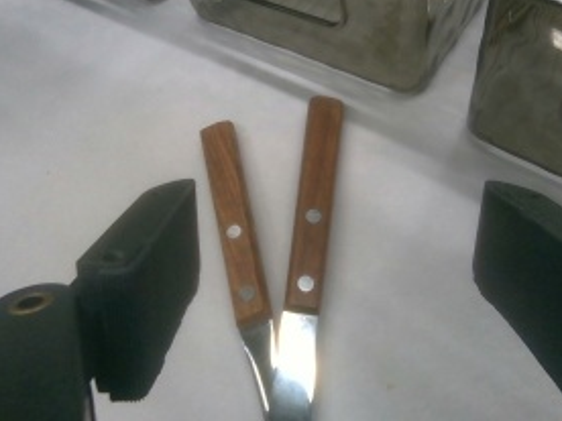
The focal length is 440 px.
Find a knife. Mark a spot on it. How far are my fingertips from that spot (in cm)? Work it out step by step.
Where the fingertips would meet: pixel (331, 202), depth ≈ 11.2 cm
Knife: pixel (292, 389), depth ≈ 15.2 cm
Forward = object depth - fingertip depth = 15.2 - 11.2 = 4.0 cm
Right of the fingertips ≈ -1.0 cm
Down from the fingertips ≈ 6.7 cm
Total distance = sqrt(forward^2 + right^2 + down^2) = sqrt(4.0^2 + (-1.0)^2 + 6.7^2) = 7.9 cm
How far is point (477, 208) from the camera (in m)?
0.17
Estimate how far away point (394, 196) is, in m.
0.18
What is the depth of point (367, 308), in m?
0.17
